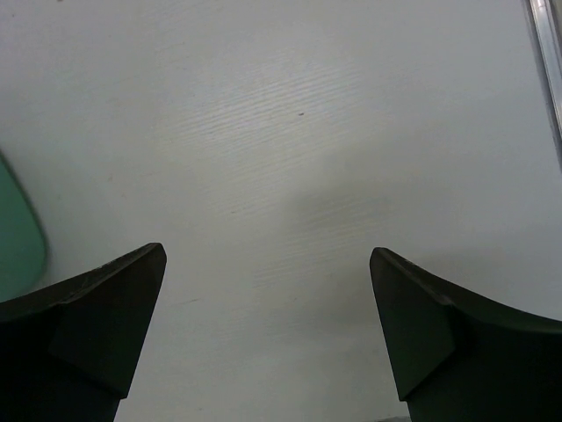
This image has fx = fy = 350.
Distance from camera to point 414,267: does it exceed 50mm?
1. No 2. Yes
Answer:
2.
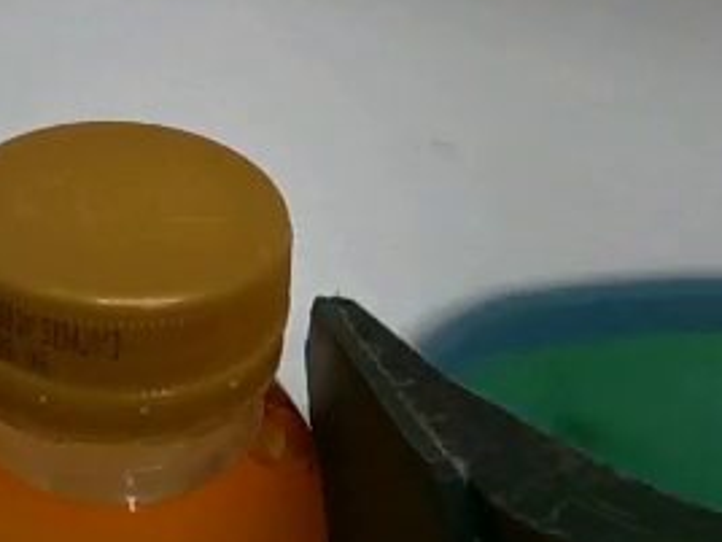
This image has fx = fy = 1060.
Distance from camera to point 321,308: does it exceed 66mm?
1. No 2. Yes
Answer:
2.
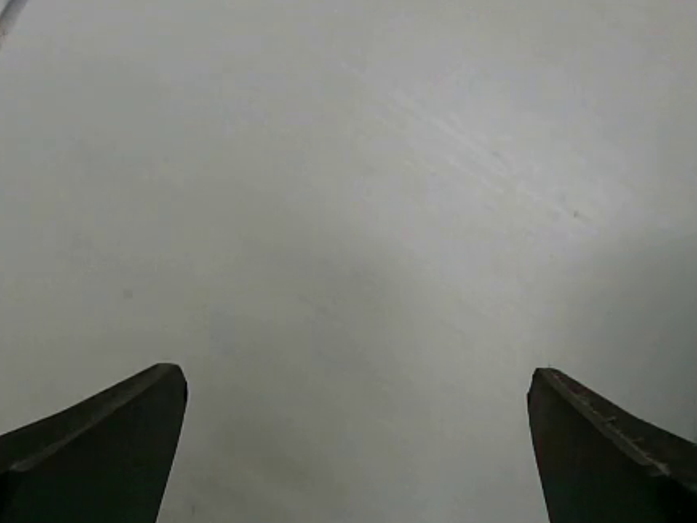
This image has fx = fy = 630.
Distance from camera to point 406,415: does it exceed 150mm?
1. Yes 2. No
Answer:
1.
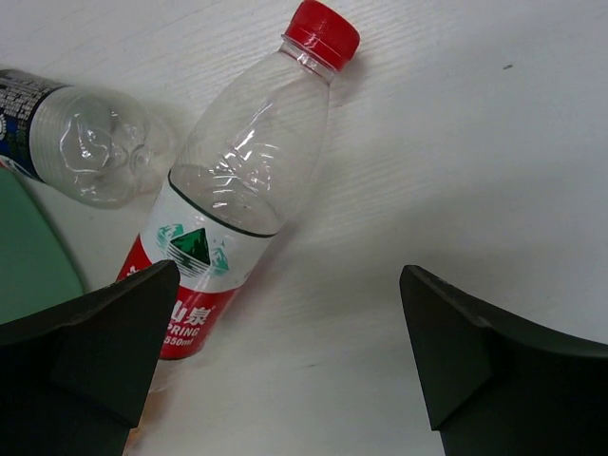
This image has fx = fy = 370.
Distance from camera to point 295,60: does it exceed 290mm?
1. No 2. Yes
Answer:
1.
